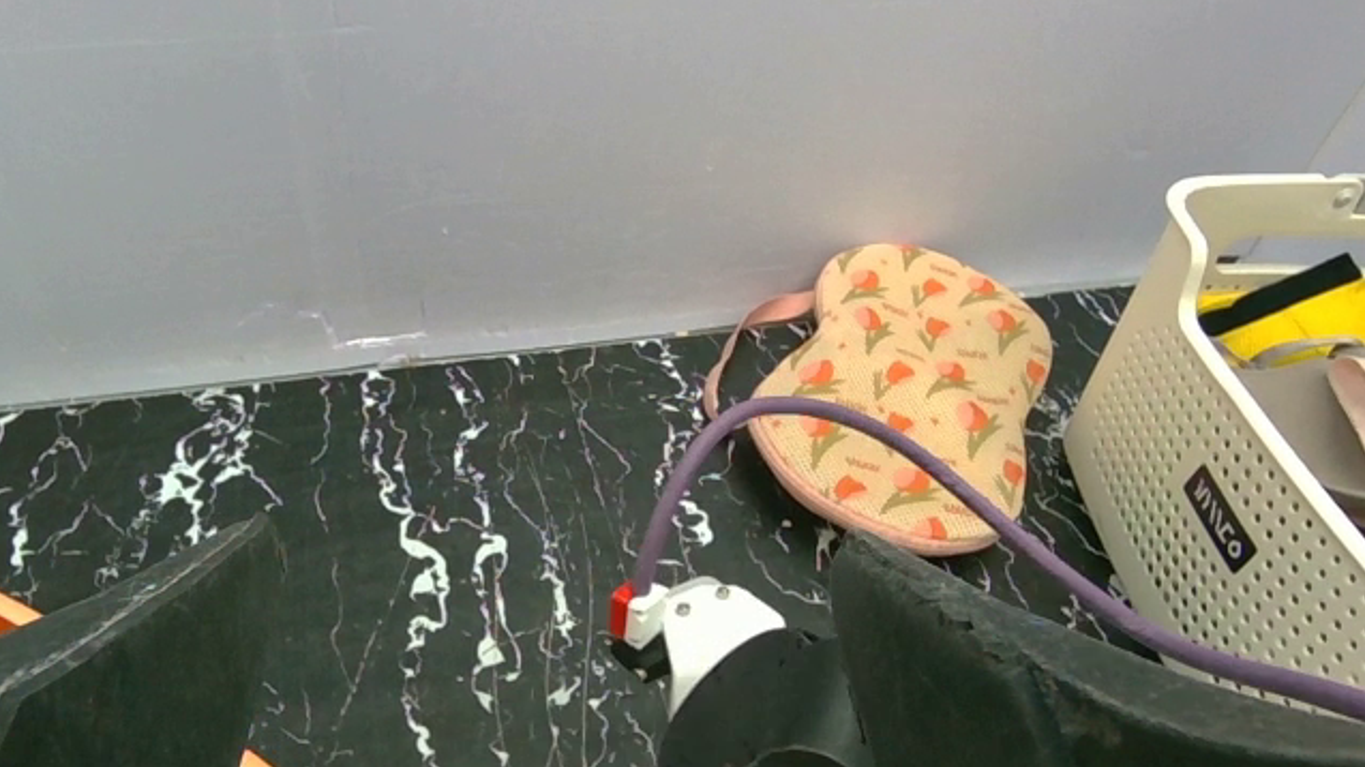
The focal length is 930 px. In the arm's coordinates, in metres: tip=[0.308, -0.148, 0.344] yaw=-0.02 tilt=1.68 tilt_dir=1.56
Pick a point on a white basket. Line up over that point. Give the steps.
White basket: pixel (1316, 611)
Spot straight below the gripper: below the image
Gap right in the image: about 0.350 m
Gap up in the image: about 0.151 m
Image right, in the arm's axes = (cos(yaw), sin(yaw)) = (cos(-0.02), sin(-0.02)) = (1.000, -0.020)
Image up, in the arm's axes = (-sin(yaw), cos(yaw)) = (0.020, 1.000)
Move = gap right * image right + gap up * image up = 0.350 * (1.000, -0.020) + 0.151 * (0.020, 1.000) = (0.353, 0.144) m
Target = tip + move = (0.308, -0.148) + (0.353, 0.144) = (0.661, -0.004) m
Length of the move = sqrt(0.353^2 + 0.144^2) = 0.381 m
Lined up before the move (within 0.02 m)? 0.381 >= 0.02, so no
